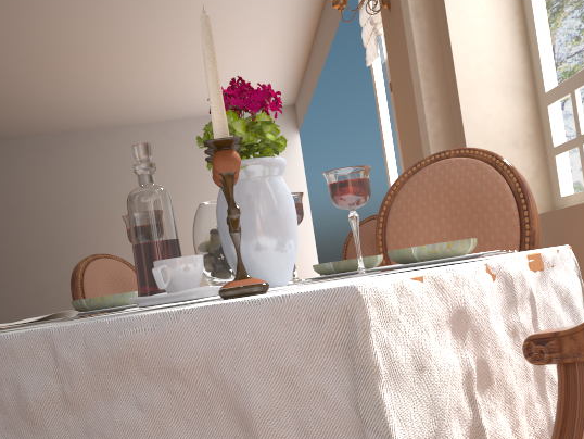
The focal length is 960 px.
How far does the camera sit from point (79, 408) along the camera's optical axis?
1.01 metres

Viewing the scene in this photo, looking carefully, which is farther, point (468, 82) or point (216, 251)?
point (468, 82)

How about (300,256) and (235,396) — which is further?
(300,256)

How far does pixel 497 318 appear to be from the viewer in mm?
1133

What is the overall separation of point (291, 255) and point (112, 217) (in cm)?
1761

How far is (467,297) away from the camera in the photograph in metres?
1.04

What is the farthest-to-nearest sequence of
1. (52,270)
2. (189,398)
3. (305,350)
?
1. (52,270)
2. (189,398)
3. (305,350)

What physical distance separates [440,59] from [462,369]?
3.50 m

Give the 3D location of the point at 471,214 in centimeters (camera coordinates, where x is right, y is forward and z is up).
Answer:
(40, 211, 1)

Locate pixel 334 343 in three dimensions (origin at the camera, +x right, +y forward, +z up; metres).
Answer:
(0.04, 0.86, -0.11)

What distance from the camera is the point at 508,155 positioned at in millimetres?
4177

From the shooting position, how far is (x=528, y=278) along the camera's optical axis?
4.11 ft

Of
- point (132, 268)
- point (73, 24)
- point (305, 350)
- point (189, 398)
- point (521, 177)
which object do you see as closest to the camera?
point (305, 350)

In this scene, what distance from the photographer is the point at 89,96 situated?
51.6ft

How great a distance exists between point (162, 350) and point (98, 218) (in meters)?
18.0

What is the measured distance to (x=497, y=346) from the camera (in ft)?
3.63

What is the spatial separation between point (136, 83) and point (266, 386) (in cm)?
1469

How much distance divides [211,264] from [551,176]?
3013mm

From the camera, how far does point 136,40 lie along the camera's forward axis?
1276cm

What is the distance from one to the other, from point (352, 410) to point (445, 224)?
134 cm

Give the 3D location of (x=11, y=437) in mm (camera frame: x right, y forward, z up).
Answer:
(-299, 1059, -234)

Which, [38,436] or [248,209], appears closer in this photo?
[38,436]

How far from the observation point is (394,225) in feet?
7.22
